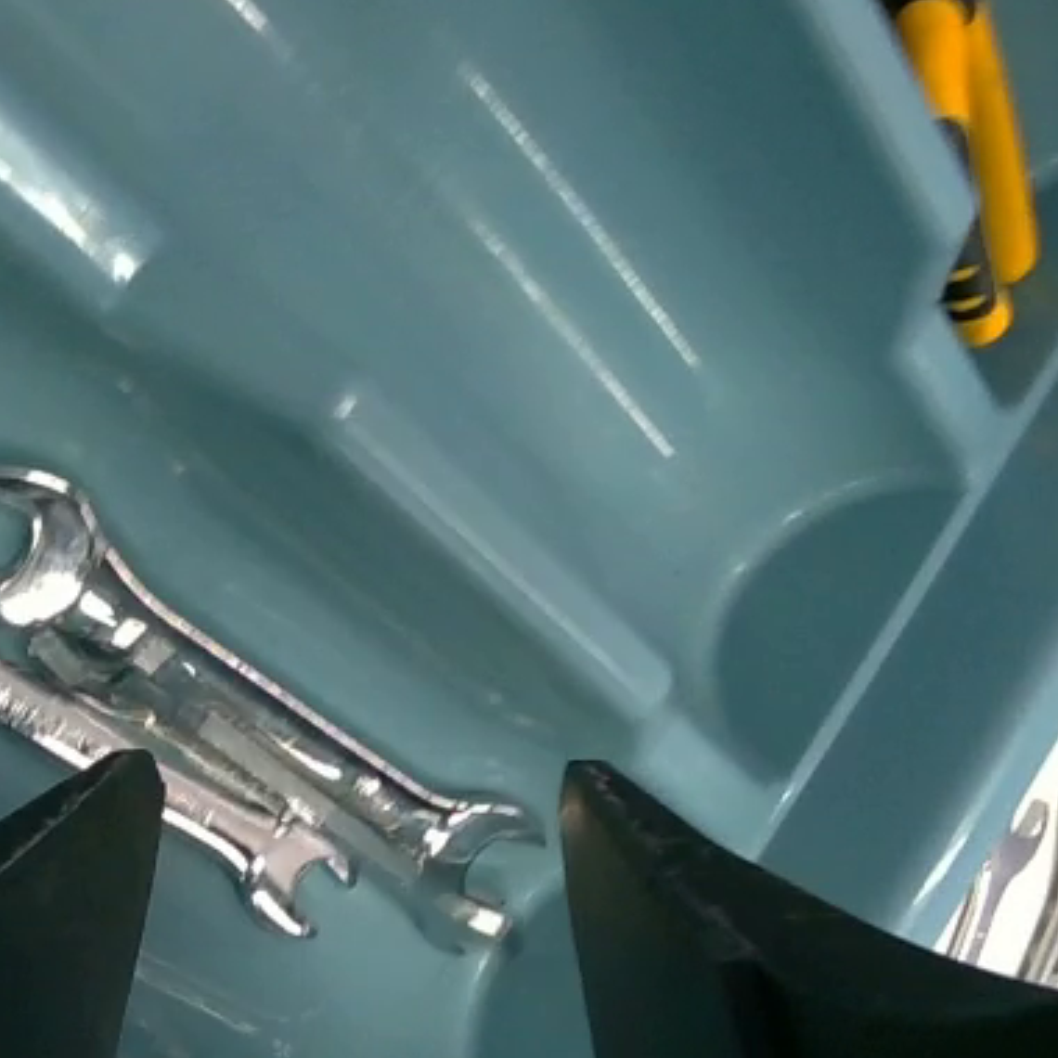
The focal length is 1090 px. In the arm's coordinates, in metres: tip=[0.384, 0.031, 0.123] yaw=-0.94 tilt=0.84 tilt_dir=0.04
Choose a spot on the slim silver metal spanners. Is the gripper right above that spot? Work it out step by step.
Slim silver metal spanners: pixel (165, 700)
Going straight down, the gripper lands at: (145, 657)
Offset right in the image ≈ 0.004 m
Offset up in the image ≈ -0.010 m
Image right, in the arm's axes = (cos(yaw), sin(yaw)) = (cos(-0.94), sin(-0.94)) = (0.590, -0.808)
Image up, in the arm's axes = (-sin(yaw), cos(yaw)) = (0.808, 0.590)
Move = offset right × image right + offset up × image up = 0.004 × (0.590, -0.808) + (-0.010) × (0.808, 0.590) = (-0.006, -0.009) m
Goal = tip + move = (0.384, 0.031) + (-0.006, -0.009) = (0.378, 0.022) m
Length of the move = √((-0.006)² + (-0.009)²) = 0.011 m
Lined up (within 0.02 m)? 0.011 < 0.02, so yes
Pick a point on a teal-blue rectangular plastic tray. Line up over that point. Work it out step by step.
Teal-blue rectangular plastic tray: pixel (441, 279)
Going straight down, the gripper lands at: (145, 657)
Offset right in the image ≈ 0.069 m
Offset up in the image ≈ 0.078 m
Image right, in the arm's axes = (cos(yaw), sin(yaw)) = (cos(-0.94), sin(-0.94)) = (0.590, -0.808)
Image up, in the arm's axes = (-sin(yaw), cos(yaw)) = (0.808, 0.590)
Move = offset right × image right + offset up × image up = 0.069 × (0.590, -0.808) + 0.078 × (0.808, 0.590) = (0.104, -0.010) m
Goal = tip + move = (0.384, 0.031) + (0.104, -0.010) = (0.488, 0.021) m
Length of the move = √(0.104² + (-0.010)²) = 0.104 m
Lined up already (within 0.02 m)? 0.104 ≥ 0.02, so no
